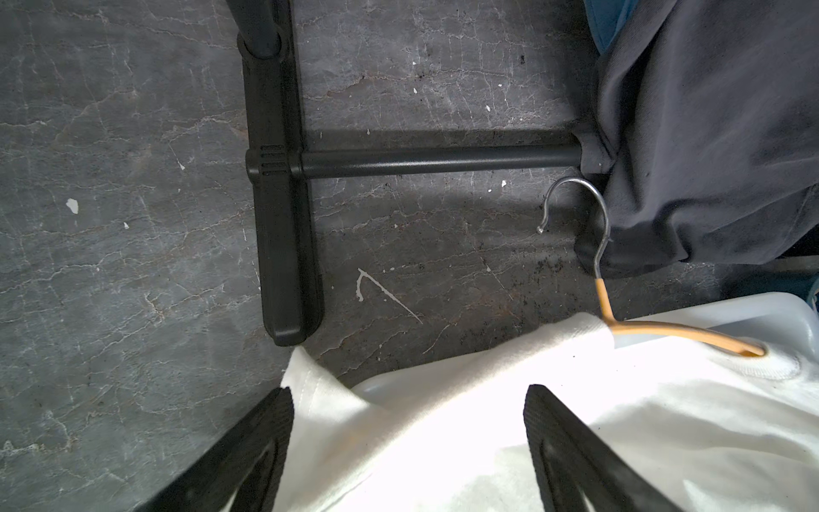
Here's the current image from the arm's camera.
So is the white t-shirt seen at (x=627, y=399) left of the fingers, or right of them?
right
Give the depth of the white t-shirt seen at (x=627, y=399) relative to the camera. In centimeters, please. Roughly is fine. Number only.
21
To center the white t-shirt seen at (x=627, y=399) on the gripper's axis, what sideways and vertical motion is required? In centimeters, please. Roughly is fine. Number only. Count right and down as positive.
16, 10
